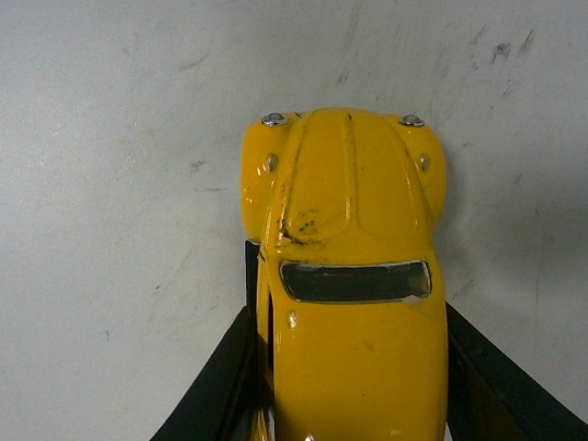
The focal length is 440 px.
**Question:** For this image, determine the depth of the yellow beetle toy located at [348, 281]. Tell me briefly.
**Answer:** Roughly 8.0 centimetres.

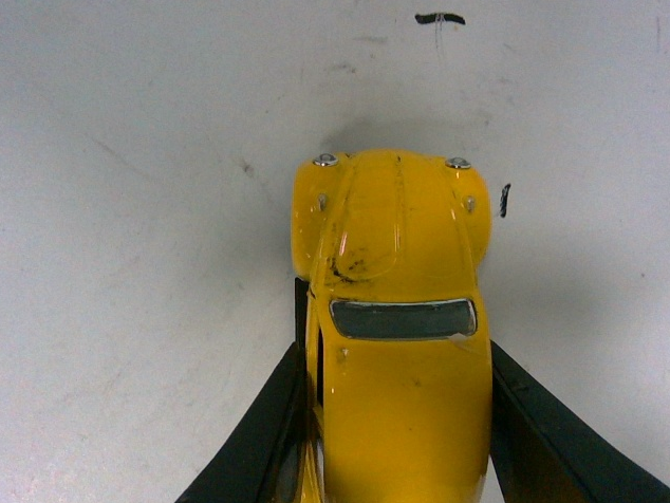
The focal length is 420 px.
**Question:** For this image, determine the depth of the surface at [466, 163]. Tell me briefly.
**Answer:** Roughly 9.8 centimetres.

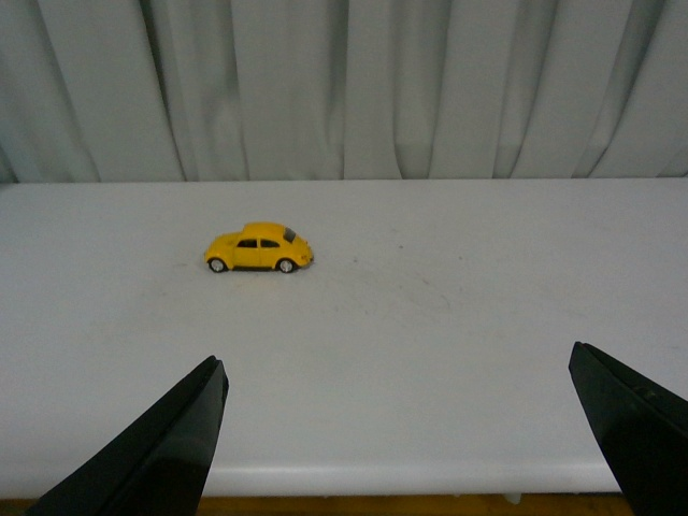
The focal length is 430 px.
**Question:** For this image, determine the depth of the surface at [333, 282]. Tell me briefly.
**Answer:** Roughly 50.4 centimetres.

